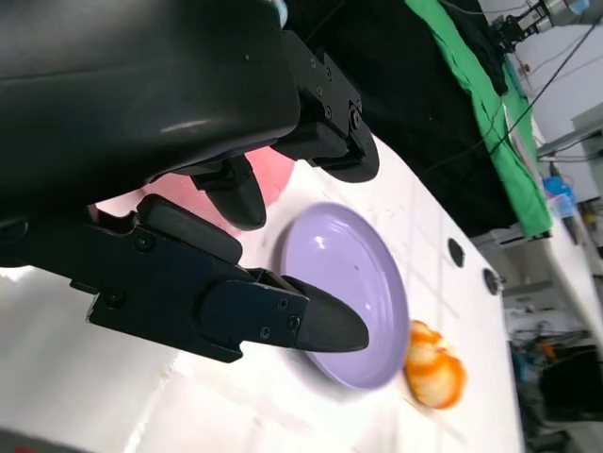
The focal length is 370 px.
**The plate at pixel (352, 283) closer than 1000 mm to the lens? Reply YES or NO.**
YES.

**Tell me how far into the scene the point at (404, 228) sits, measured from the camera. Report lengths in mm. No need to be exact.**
The camera is 578 mm from the point at (404, 228).

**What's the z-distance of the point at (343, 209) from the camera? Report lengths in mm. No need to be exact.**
Roughly 444 mm from the viewpoint.

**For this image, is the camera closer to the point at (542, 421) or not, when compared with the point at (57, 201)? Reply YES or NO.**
NO.

